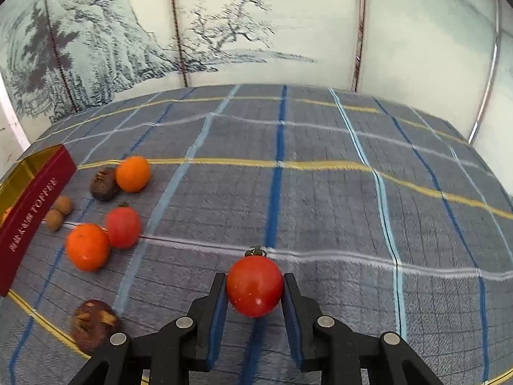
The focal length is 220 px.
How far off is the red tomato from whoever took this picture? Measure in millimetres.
99mm

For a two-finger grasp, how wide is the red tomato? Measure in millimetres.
30mm

